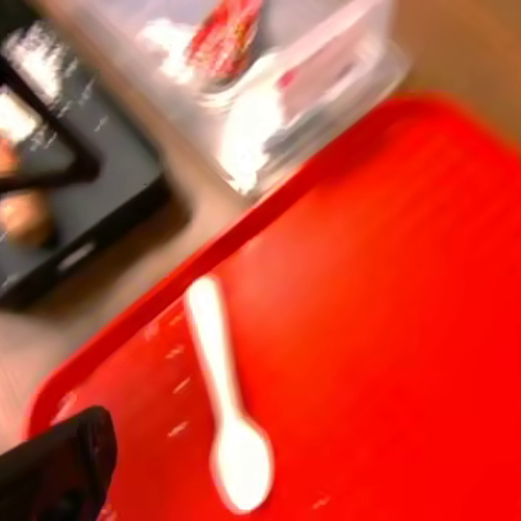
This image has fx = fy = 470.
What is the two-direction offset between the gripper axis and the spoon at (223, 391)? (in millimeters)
You'd move 73 mm to the left and 147 mm down.
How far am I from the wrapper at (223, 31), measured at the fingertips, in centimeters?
Close to 38.7 cm.
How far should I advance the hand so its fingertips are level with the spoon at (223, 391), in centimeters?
Approx. 18.6 cm.
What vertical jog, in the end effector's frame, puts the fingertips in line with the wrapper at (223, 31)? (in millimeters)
Move 83 mm up.
